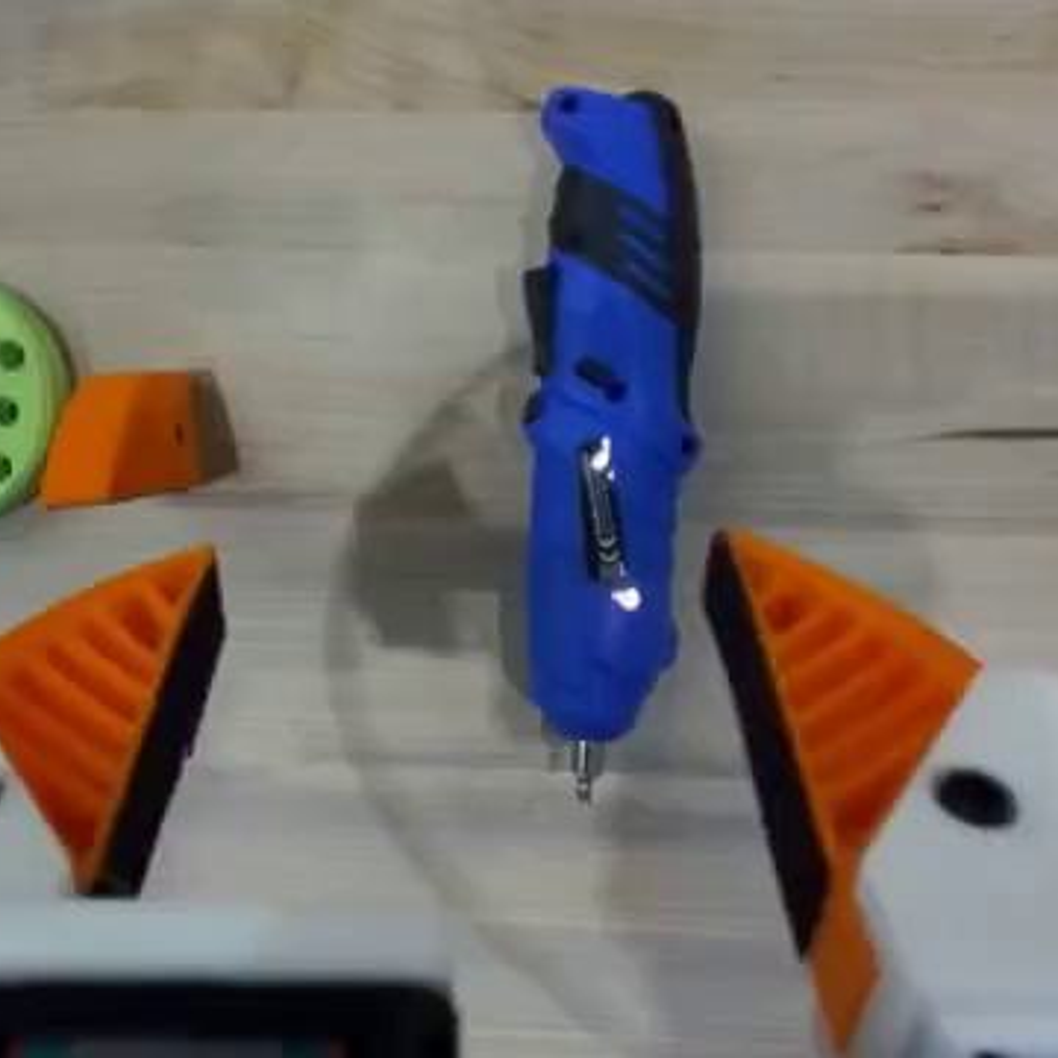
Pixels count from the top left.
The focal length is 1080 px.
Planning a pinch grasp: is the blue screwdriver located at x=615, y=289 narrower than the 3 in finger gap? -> yes
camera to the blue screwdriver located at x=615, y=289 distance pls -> 32.5 cm
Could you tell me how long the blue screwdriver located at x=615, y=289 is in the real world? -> 19.7 cm
